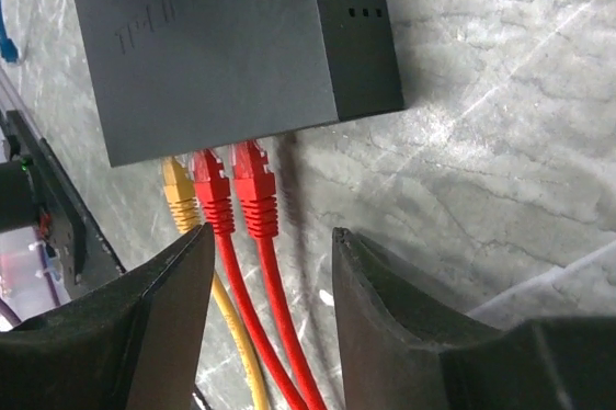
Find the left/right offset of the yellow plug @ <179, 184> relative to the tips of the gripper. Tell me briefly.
41 mm left.
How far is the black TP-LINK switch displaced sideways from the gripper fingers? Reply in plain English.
10 mm left to line up with the black TP-LINK switch.
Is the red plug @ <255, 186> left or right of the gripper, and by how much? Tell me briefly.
Roughly 5 mm left.
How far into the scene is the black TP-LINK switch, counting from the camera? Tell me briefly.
130 mm from the camera.
